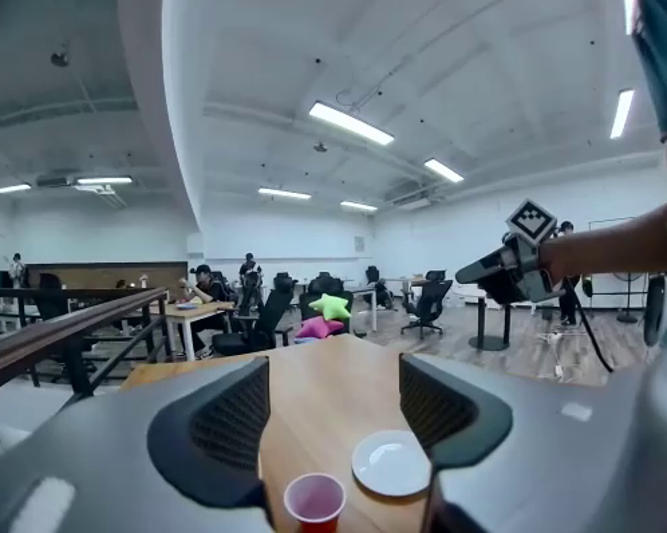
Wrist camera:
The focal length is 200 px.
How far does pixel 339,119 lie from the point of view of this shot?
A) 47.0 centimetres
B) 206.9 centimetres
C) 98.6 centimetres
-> B
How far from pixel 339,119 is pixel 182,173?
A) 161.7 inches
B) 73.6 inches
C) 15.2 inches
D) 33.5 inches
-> B
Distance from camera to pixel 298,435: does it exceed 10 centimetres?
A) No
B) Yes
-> B
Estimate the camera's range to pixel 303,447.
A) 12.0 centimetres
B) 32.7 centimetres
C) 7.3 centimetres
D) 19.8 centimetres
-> B
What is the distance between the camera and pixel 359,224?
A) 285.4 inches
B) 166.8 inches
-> A
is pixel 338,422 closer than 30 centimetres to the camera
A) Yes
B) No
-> B
